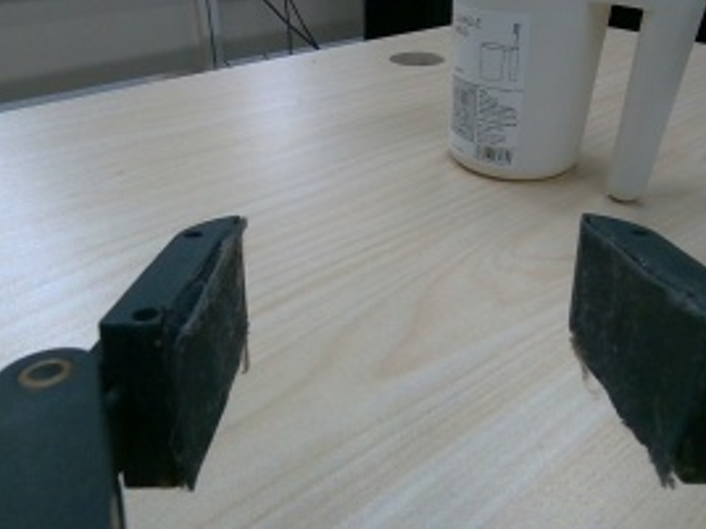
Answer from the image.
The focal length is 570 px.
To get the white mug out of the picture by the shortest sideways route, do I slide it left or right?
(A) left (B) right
(B) right

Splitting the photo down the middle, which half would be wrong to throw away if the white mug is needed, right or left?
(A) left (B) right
(B) right

